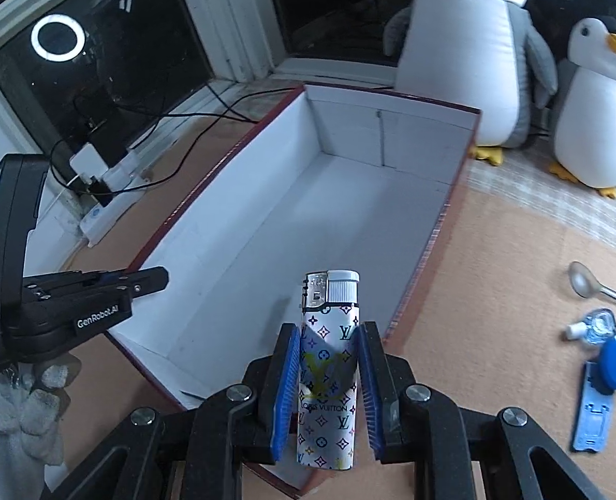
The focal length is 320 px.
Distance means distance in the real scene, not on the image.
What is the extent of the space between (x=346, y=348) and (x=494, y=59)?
12.47 inches

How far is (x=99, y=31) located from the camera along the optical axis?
0.34 m

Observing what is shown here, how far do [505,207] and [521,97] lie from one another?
0.428 ft

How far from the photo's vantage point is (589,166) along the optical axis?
0.25m

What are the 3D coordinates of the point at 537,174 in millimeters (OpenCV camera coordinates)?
(275, -92, 305)

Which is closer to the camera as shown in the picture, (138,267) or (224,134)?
(138,267)

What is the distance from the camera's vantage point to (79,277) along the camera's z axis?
7.69 inches

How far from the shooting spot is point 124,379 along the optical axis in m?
0.27

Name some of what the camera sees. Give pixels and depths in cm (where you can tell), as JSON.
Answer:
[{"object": "spoon", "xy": [611, 292]}, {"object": "small clear bottle", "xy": [596, 326]}, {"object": "blue flat stand", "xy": [593, 413]}, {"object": "patterned silver lighter", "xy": [329, 372], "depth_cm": 11.1}]

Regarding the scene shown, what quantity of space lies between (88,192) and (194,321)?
0.28m

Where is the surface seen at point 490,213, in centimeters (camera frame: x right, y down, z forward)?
(18.7, -3.8, 29.0)

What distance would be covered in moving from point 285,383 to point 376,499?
0.587 ft

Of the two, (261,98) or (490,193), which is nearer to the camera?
(490,193)

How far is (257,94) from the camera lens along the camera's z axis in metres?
0.54

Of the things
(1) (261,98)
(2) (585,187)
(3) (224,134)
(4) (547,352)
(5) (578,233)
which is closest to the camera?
(4) (547,352)

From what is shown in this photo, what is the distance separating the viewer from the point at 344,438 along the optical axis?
0.10 metres

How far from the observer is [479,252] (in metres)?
0.27

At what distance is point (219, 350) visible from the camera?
0.890 ft
